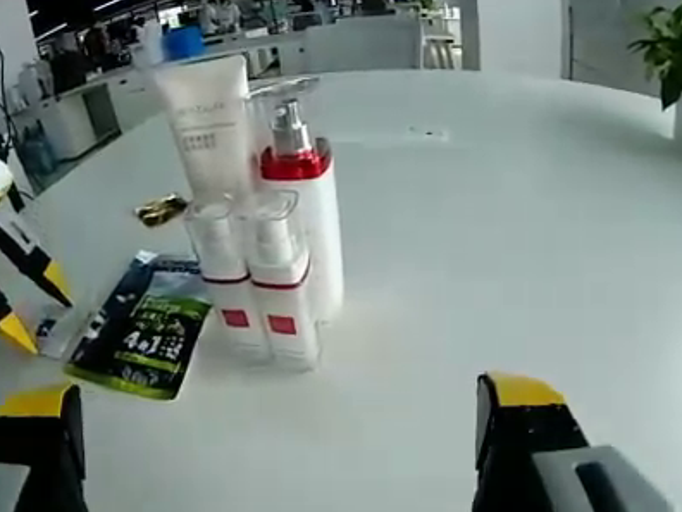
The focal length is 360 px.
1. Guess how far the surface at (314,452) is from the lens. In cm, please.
Roughly 18.6 centimeters
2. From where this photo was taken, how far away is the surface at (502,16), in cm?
Roughly 195.0 centimeters
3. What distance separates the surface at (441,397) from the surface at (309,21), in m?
Roughly 4.198 meters
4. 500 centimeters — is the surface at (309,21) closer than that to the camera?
Yes
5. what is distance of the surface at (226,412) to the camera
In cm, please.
Roughly 20.6 centimeters
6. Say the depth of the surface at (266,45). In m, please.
Roughly 2.145 meters
